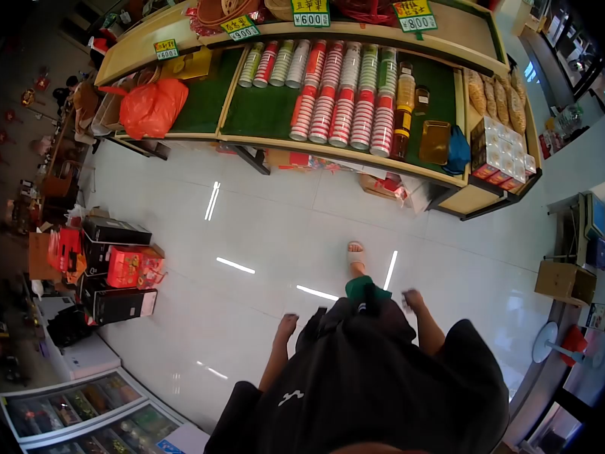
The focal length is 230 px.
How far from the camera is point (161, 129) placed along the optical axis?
1149mm

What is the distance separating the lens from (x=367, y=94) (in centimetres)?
86.4

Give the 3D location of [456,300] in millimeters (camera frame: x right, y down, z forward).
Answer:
(1169, 548, 1408)

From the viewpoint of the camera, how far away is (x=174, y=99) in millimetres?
1103

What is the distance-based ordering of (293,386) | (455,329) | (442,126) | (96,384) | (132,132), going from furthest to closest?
1. (96,384)
2. (132,132)
3. (442,126)
4. (455,329)
5. (293,386)

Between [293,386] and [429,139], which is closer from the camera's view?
[293,386]

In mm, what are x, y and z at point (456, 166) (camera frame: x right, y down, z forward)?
(637, -244, 784)

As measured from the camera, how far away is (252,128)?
1.034m

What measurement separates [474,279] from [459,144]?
3.465ft

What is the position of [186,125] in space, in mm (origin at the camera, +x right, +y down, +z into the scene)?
(-659, -588, 1129)

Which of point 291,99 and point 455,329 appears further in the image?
point 291,99

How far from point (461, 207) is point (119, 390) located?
3.517 metres

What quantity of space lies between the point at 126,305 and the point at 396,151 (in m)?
2.156

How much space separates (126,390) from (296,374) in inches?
101.72

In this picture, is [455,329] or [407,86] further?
[407,86]

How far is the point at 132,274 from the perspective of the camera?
5.039ft

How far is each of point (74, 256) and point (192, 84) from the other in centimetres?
154.2

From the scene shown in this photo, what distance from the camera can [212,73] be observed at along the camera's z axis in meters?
1.093

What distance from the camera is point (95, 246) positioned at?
1.292 meters

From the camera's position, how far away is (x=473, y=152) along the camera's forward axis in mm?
775

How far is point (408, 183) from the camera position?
3.762 ft

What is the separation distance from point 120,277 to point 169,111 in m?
1.338

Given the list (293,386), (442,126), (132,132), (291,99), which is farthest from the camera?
(132,132)
